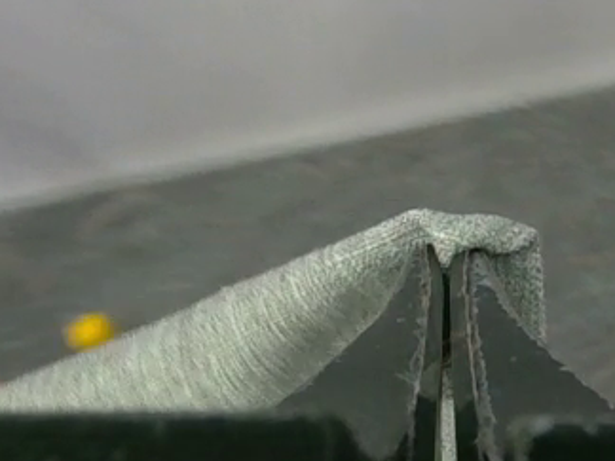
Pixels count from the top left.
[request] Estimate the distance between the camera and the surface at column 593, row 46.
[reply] Approximately 69.8 centimetres.
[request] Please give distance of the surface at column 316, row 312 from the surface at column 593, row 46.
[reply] I'd say 62.0 centimetres.
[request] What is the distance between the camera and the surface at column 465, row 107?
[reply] Maybe 75.6 centimetres.
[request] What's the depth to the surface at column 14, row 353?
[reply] The camera is 81.2 centimetres from the surface at column 14, row 353.
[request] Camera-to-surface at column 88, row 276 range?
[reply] It's roughly 83.6 centimetres from the lens.
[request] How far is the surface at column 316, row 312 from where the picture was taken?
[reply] That's 16.1 centimetres.
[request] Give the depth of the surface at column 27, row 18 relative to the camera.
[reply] 76.9 centimetres from the camera.
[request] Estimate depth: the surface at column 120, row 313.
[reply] 78.5 centimetres.
